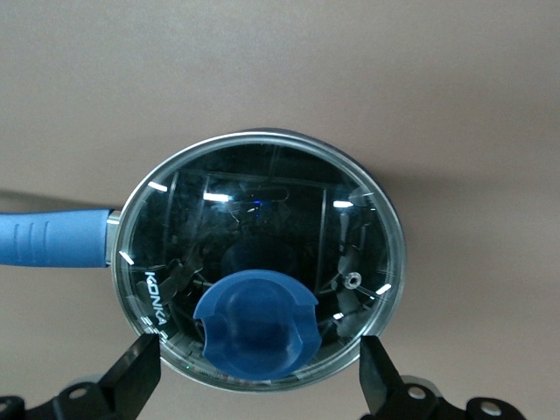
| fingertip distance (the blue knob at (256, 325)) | 0.9 centimeters |
